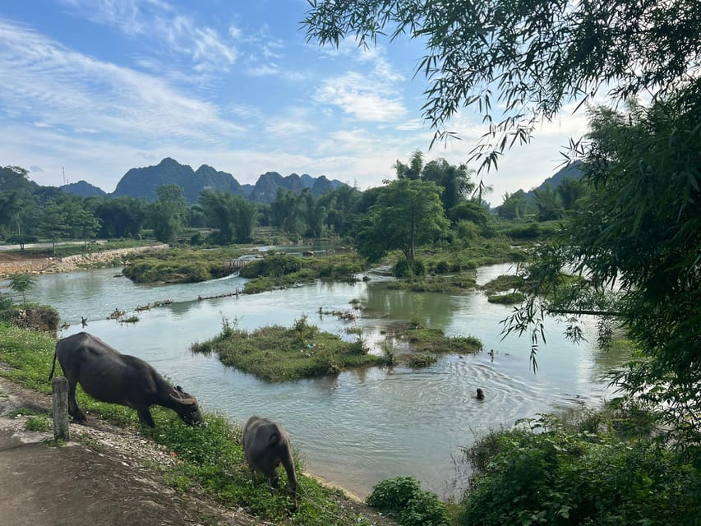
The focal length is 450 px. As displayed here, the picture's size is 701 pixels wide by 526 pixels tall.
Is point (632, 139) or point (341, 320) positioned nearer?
point (632, 139)

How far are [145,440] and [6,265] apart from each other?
50.1 meters

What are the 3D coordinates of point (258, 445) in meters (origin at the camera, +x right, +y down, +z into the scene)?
(-1.28, 2.53, 6.22)

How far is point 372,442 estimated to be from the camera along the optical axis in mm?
10219

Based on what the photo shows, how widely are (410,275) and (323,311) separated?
1208 cm

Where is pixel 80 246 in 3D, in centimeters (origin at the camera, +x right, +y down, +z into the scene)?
(-3570, -212, 5934)

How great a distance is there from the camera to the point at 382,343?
18172 mm

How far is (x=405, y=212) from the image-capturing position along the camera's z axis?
40219mm

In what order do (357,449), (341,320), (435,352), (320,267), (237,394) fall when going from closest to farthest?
(357,449) < (237,394) < (435,352) < (341,320) < (320,267)

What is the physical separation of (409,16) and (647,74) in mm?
2307

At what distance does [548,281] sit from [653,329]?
1.36 meters

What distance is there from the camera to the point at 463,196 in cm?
6975

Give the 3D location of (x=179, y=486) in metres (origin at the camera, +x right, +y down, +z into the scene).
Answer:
(-2.13, 2.79, 5.59)

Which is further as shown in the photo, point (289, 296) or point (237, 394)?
point (289, 296)

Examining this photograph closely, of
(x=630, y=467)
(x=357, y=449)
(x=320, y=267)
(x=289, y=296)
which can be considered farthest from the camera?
(x=320, y=267)

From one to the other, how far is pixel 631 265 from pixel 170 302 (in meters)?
29.3

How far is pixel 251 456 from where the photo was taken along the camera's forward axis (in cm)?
634

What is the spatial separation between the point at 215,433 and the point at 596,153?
7.18 metres

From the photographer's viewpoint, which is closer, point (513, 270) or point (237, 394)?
point (237, 394)

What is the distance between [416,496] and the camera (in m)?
7.22

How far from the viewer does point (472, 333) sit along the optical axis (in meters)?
19.5

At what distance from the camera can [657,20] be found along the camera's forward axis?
3.91 meters

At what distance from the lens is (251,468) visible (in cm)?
652
